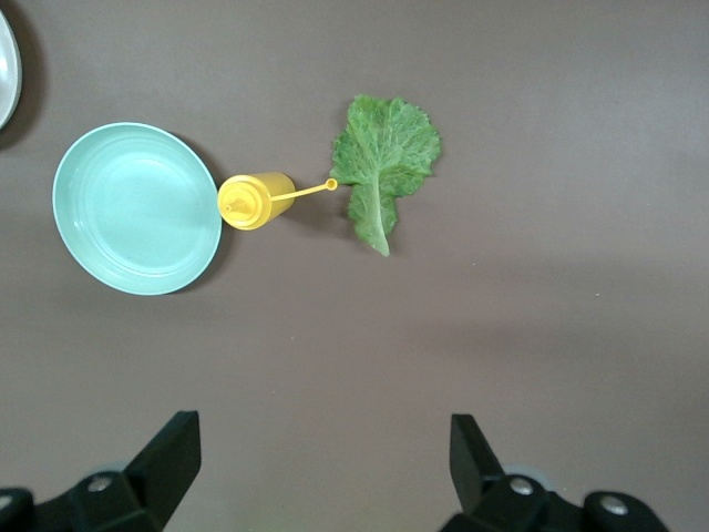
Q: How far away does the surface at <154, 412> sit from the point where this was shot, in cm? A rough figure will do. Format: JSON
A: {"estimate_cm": 58}
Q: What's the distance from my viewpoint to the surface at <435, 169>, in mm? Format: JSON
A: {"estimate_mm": 492}
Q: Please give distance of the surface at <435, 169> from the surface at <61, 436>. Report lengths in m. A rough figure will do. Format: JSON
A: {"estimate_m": 0.63}
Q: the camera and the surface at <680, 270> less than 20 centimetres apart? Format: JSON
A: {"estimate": false}
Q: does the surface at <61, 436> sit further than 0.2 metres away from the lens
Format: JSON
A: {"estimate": true}
